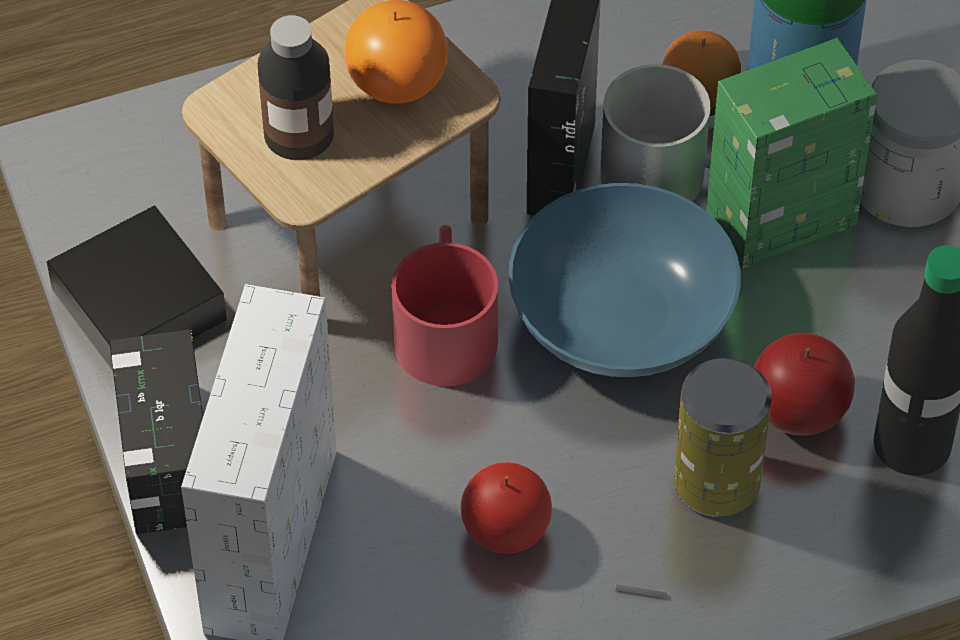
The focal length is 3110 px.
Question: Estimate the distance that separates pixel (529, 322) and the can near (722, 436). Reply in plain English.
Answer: The distance is about 0.7 ft.

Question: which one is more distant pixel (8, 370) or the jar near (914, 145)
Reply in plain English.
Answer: That's pixel (8, 370).

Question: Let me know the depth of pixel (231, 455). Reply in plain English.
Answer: The depth is 7.0 ft.

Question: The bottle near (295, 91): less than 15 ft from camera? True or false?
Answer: true

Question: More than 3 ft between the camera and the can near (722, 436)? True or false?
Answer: true

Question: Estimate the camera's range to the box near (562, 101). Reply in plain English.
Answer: Close to 7.8 ft.

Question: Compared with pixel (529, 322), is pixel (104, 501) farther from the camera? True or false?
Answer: true

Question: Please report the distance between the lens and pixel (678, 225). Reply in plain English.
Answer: It's about 8.1 ft away.

